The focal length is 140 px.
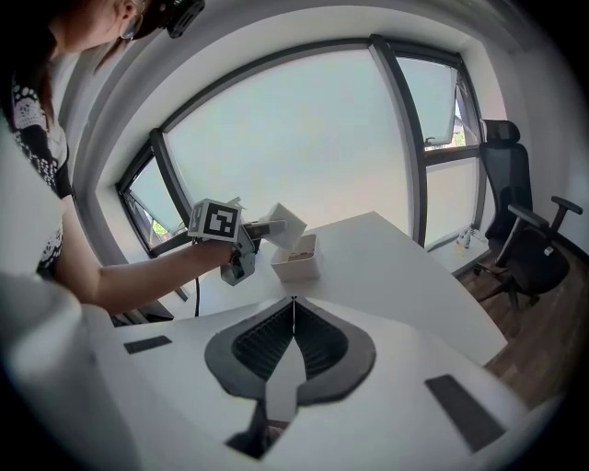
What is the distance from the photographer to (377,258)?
0.33m

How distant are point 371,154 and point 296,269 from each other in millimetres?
841

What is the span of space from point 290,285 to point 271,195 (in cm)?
67.9

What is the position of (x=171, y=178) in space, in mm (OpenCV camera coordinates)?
(-904, -386, 772)

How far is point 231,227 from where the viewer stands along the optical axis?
0.771ft

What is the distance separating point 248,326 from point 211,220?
0.20 metres

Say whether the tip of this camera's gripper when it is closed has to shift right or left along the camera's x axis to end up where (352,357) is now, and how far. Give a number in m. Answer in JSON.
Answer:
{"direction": "right", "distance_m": 0.030}

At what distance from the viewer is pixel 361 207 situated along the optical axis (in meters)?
0.89

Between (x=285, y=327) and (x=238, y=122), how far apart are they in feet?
3.39

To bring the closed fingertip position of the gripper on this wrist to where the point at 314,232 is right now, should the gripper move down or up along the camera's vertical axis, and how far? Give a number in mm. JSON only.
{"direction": "up", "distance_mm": 52}

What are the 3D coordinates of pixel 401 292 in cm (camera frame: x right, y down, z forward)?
(20.8, 11.9, 22.4)

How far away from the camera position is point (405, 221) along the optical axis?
909 millimetres

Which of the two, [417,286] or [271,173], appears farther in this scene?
[271,173]

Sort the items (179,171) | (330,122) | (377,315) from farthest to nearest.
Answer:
(179,171)
(330,122)
(377,315)

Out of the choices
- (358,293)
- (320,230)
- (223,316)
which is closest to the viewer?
(358,293)

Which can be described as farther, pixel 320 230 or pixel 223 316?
pixel 320 230

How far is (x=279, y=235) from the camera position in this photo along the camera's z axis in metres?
0.33

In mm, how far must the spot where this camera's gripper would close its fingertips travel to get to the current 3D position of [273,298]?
257

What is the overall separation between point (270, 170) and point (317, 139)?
13.53 inches

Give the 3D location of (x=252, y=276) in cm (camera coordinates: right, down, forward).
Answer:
(-14.7, 14.9, 44.4)

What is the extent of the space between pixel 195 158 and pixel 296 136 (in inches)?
28.60

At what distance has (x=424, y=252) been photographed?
275mm

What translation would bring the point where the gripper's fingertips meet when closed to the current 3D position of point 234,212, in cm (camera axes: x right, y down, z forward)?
(-10.5, -8.9, 13.1)

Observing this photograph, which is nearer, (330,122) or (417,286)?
(417,286)

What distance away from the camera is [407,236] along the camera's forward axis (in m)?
0.35

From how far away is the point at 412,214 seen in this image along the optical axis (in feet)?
2.84

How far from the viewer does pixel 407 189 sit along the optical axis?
0.81m
